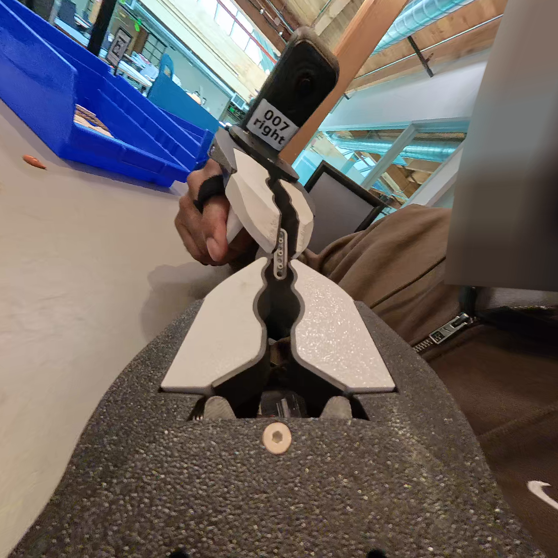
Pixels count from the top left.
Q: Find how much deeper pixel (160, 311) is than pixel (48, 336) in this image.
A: approx. 7.1 centimetres
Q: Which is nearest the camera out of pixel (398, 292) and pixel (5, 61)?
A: pixel (398, 292)
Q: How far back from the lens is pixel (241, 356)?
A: approx. 7.2 centimetres
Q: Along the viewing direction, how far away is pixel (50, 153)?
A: approx. 29.1 centimetres
